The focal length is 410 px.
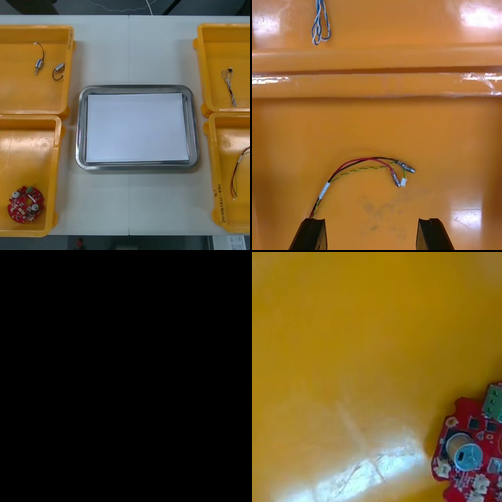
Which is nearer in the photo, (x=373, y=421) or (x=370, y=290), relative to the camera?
(x=370, y=290)

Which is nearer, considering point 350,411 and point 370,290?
point 370,290

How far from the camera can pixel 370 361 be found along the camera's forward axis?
0.216 metres

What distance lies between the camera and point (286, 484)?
24.3cm

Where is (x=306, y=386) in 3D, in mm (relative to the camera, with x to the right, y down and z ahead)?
(-38, 5, 217)

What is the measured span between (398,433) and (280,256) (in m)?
0.116

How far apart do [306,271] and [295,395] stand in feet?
0.218

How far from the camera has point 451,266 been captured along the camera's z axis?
0.655 ft

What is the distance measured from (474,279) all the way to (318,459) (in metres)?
0.131

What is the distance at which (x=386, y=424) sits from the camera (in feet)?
0.764

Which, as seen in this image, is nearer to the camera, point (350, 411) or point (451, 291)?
point (451, 291)

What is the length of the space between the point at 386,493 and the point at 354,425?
0.053m

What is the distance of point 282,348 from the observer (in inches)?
8.14

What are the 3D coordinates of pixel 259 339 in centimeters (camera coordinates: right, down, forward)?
(-5.9, -1.9, 20.4)

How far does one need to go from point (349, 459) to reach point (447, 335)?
91 mm

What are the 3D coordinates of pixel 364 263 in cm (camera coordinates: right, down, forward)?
(-0.6, -5.4, 19.4)

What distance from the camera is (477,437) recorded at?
0.232 metres

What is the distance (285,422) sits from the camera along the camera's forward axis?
225 mm

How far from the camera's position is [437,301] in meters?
0.206

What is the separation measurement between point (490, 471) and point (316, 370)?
115mm

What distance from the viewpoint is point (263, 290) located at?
0.193m
